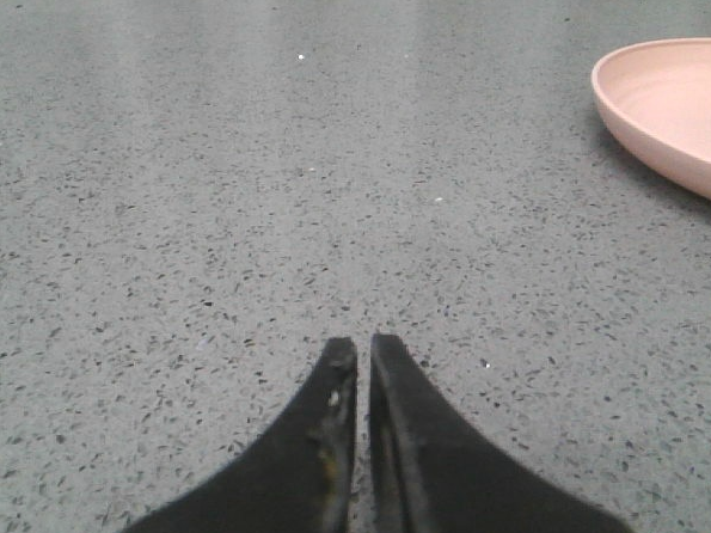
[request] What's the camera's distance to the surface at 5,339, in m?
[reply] 0.188 m
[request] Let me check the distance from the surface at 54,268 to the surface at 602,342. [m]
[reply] 0.191 m
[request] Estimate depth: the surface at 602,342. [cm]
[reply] 18.9 cm
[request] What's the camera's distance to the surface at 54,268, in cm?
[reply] 21.7 cm
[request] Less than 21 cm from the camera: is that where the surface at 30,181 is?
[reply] no
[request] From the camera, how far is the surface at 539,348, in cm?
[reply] 18.6 cm
